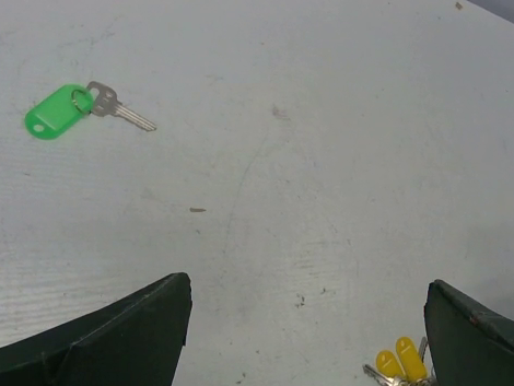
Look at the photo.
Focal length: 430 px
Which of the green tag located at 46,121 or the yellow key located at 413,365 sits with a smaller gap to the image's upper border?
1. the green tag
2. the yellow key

1

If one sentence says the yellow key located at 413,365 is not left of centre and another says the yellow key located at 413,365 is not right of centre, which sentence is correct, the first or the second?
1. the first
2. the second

1

